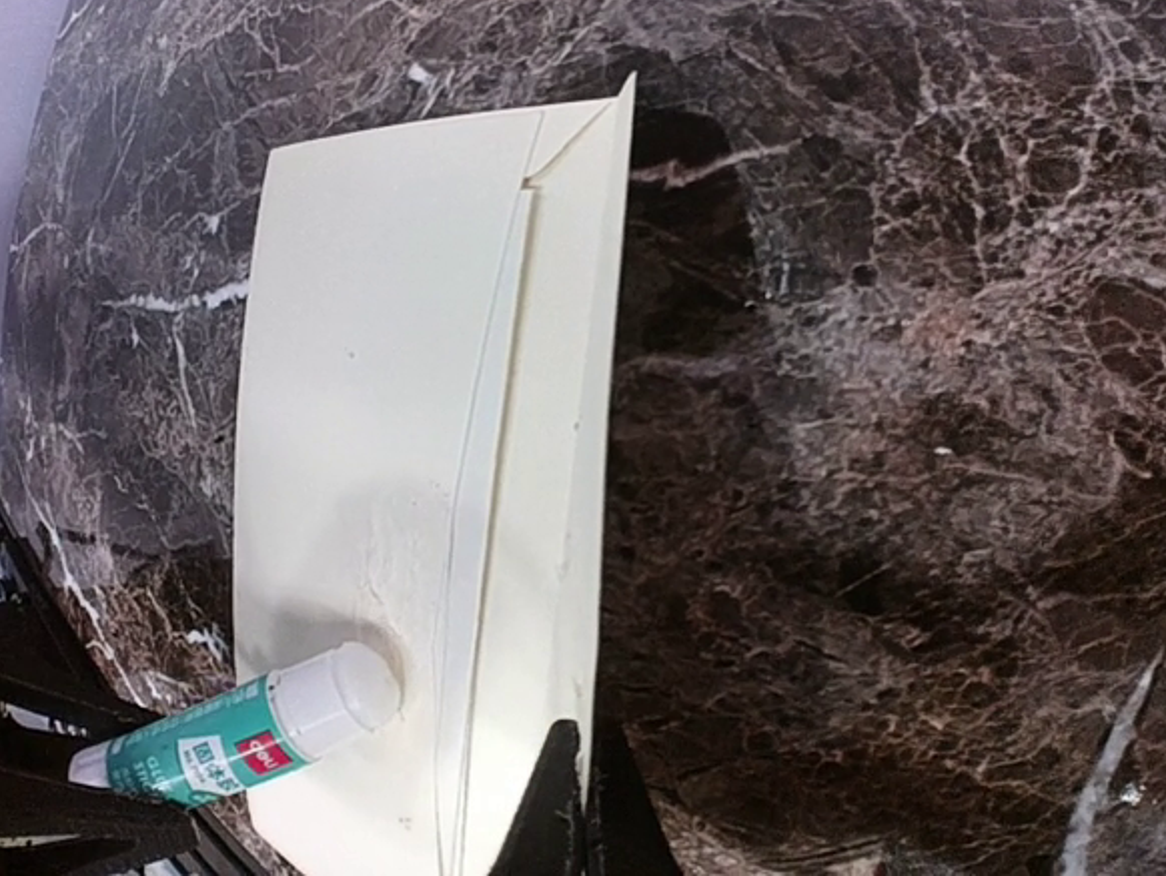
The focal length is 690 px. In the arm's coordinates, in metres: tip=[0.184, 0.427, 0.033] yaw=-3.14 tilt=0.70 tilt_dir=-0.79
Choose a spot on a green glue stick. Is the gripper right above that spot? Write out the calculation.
Green glue stick: at (269, 726)
Where the gripper would land: (648, 696)
Gap right in the picture ≈ -0.074 m
Gap up in the picture ≈ -0.017 m
Picture right, in the arm's axes = (cos(yaw), sin(yaw)) = (cos(-3.14), sin(-3.14)) = (-1.000, -0.002)
Picture up, in the arm's axes = (-sin(yaw), cos(yaw)) = (0.002, -1.000)
Move = gap right * picture right + gap up * picture up = -0.074 * (-1.000, -0.002) + (-0.017) * (0.002, -1.000) = (0.074, 0.017) m
New position = tip + move = (0.184, 0.427) + (0.074, 0.017) = (0.258, 0.444) m
Length of the move = sqrt(0.074^2 + 0.017^2) = 0.076 m
Lined up (within 0.02 m)? 0.076 >= 0.02, so no
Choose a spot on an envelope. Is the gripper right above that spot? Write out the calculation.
Envelope: at (425, 405)
Where the gripper would land: (648, 696)
Gap right in the picture ≈ -0.049 m
Gap up in the picture ≈ 0.051 m
Picture right, in the arm's axes = (cos(yaw), sin(yaw)) = (cos(-3.14), sin(-3.14)) = (-1.000, -0.002)
Picture up, in the arm's axes = (-sin(yaw), cos(yaw)) = (0.002, -1.000)
Move = gap right * picture right + gap up * picture up = -0.049 * (-1.000, -0.002) + 0.051 * (0.002, -1.000) = (0.049, -0.051) m
New position = tip + move = (0.184, 0.427) + (0.049, -0.051) = (0.233, 0.376) m
Length of the move = sqrt(0.049^2 + (-0.051)^2) = 0.071 m
Lined up (within 0.02 m)? 0.071 >= 0.02, so no
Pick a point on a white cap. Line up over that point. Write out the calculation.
White cap: at (335, 696)
Where the gripper would land: (648, 696)
Gap right in the picture ≈ -0.063 m
Gap up in the picture ≈ -0.010 m
Picture right, in the arm's axes = (cos(yaw), sin(yaw)) = (cos(-3.14), sin(-3.14)) = (-1.000, -0.002)
Picture up, in the arm's axes = (-sin(yaw), cos(yaw)) = (0.002, -1.000)
Move = gap right * picture right + gap up * picture up = -0.063 * (-1.000, -0.002) + (-0.010) * (0.002, -1.000) = (0.063, 0.010) m
New position = tip + move = (0.184, 0.427) + (0.063, 0.010) = (0.247, 0.437) m
Length of the move = sqrt(0.063^2 + 0.010^2) = 0.064 m
Already lined up (within 0.02 m)? 0.064 >= 0.02, so no
